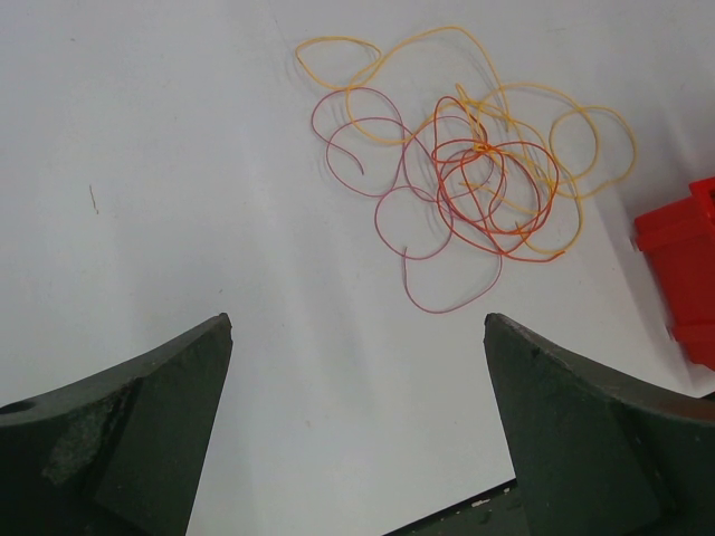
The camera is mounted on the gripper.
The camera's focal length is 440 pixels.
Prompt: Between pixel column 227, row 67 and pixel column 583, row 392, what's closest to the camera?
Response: pixel column 583, row 392

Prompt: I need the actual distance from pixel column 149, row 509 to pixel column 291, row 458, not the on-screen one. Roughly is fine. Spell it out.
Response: two hundred fifty-three millimetres

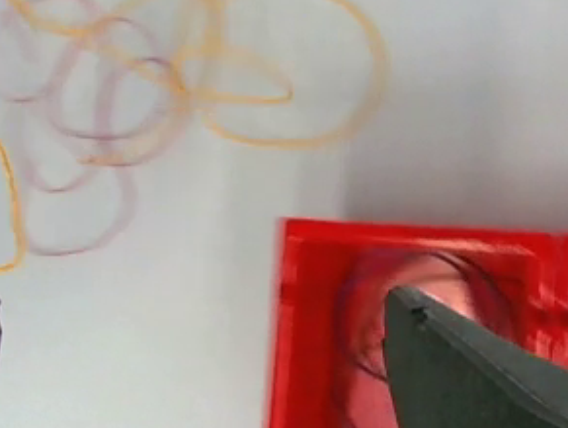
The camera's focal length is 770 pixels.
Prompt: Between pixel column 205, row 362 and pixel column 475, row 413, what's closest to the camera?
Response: pixel column 475, row 413

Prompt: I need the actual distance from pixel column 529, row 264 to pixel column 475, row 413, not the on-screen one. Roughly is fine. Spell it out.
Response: two hundred thirty-five millimetres

